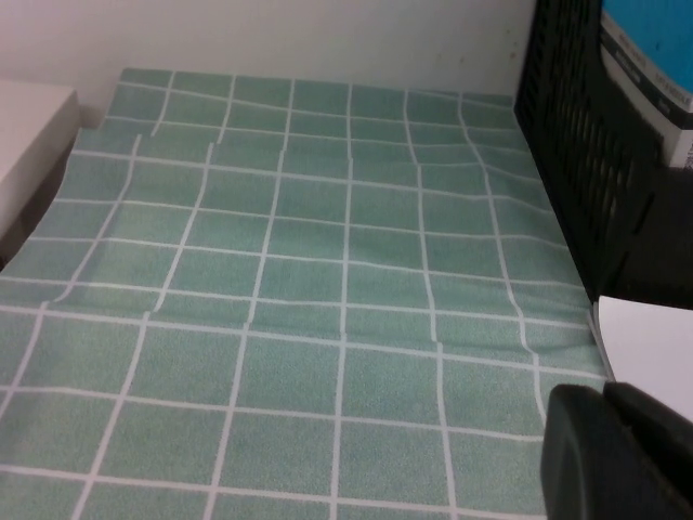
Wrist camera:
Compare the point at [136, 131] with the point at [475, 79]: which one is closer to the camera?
The point at [136, 131].
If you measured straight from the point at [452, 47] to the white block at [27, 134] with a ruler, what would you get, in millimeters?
Approximately 373 millimeters.
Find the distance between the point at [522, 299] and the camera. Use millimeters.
Approximately 407 millimeters.
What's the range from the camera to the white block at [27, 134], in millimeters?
Approximately 516 millimeters.
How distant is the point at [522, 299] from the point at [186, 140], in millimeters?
Approximately 297 millimeters.
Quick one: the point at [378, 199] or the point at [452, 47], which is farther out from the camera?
The point at [452, 47].
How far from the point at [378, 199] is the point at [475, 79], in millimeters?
Approximately 223 millimeters.
